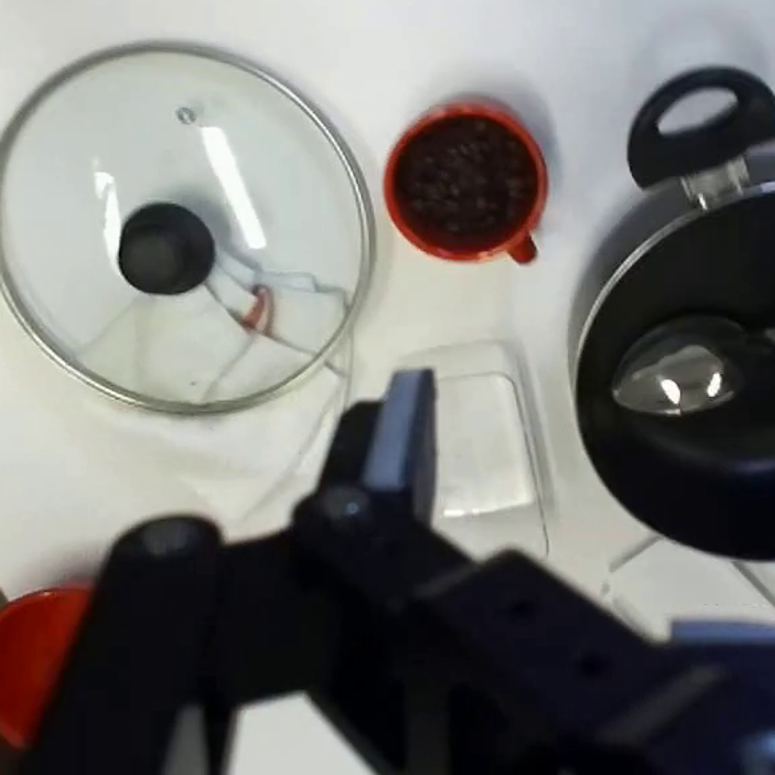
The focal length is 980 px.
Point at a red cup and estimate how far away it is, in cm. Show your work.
Pixel: (511, 242)
Opposite edges: (384, 179), (547, 182)
Apparent span = sqrt((547 - 384)**2 + (182 - 179)**2) = 163 px
Actual span ~ 9.5 cm
Depth = focal length * actual span / apparent span = 980 * 9.5 / 163 = 57.1 cm
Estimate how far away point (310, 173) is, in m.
0.63
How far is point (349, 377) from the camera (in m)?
0.68
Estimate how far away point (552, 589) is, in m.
0.09
